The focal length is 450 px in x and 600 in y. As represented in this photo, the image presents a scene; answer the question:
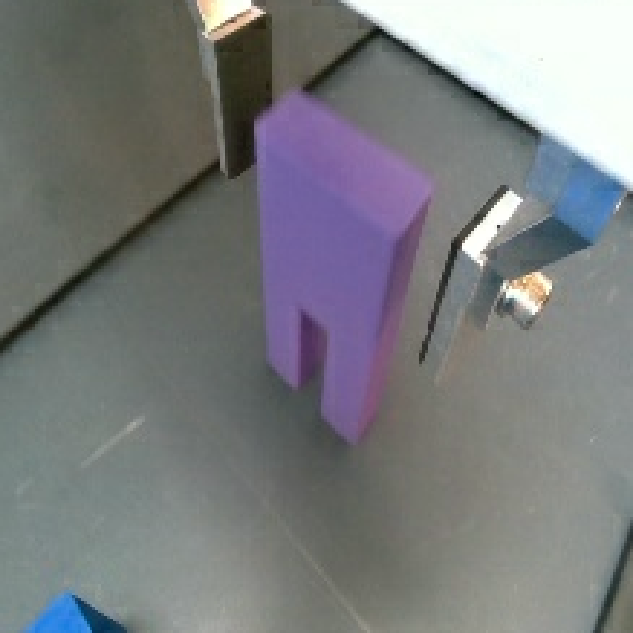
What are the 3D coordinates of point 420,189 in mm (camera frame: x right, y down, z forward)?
(29, -27, 128)

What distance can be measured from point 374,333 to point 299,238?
0.034m

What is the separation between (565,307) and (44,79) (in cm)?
27.5

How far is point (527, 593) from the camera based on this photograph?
176mm

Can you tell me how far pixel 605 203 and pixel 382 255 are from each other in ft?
0.177

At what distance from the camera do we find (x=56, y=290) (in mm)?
222

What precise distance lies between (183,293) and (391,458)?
0.121m

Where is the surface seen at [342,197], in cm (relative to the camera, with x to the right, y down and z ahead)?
(0.7, -2.5, 12.6)

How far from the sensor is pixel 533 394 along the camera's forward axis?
8.51 inches

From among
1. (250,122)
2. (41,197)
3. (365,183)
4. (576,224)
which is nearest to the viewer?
(576,224)

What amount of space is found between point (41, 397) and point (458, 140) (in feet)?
0.869

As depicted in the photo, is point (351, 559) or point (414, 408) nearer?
point (351, 559)

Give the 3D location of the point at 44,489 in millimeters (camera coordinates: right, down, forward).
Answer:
(-114, 55, 184)

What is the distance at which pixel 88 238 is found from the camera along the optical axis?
0.750ft

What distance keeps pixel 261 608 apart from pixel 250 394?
70 millimetres

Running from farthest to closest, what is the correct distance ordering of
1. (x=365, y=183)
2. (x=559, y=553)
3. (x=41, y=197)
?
(x=41, y=197)
(x=559, y=553)
(x=365, y=183)

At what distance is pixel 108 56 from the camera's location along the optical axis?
231 millimetres

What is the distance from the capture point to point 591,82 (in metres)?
0.063

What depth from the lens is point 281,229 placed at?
0.153 metres

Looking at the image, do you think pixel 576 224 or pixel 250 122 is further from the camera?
pixel 250 122

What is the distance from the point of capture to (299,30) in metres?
0.299

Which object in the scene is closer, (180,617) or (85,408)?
(180,617)

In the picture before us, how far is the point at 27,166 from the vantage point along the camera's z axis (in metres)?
0.212
